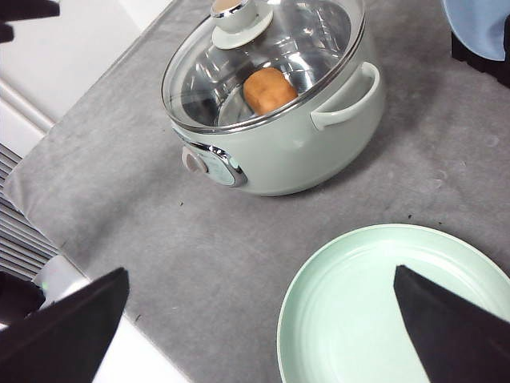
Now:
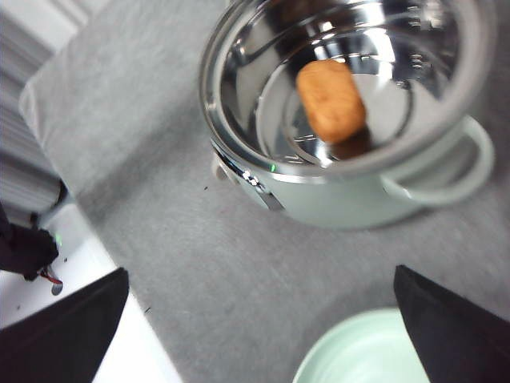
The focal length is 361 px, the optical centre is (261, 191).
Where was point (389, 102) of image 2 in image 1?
hidden
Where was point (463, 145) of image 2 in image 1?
[362, 78]
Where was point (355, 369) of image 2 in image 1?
[333, 296]
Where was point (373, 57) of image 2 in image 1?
[299, 70]
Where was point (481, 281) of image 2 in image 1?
[418, 200]
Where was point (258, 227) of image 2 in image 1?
[231, 219]
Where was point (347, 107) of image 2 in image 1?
[281, 90]
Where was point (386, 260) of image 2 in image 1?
[341, 209]
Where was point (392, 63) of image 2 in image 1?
[313, 71]
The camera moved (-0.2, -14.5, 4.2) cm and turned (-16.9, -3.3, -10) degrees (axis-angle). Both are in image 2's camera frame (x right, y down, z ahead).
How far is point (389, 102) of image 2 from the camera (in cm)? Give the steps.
Same point in image 1: hidden, so can't triangulate
Estimated depth ≈ 38.3 cm
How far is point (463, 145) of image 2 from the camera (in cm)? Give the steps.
Same point in image 1: (362, 78)
Lens distortion: small
Without the rotation = (362, 78) rotated by (16.9, 3.3, 10) degrees = (433, -32)
Parallax in y = -32 - 145 = -177 px
Pixels from centre = -32 - 191 = -223 px
Depth = (focal length · move down - pixels from centre · move ahead) / parallax = (361 · (-14.5) - (-223) · 4.2) / (-177) = (-5234.5 - (-936.6)) / (-177) = -4297.9 / (-177) = 24.3 cm
